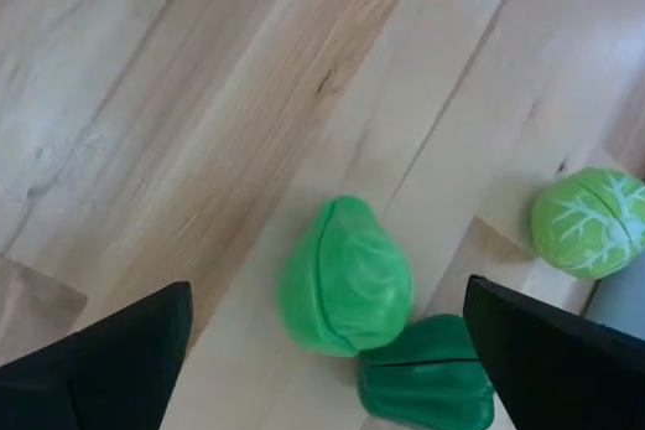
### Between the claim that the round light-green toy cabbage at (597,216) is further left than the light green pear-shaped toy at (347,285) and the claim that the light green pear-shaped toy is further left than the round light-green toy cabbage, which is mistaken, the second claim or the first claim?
The first claim

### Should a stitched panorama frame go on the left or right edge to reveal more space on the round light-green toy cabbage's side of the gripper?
Right

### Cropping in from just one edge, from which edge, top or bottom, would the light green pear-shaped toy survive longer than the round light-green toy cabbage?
Top

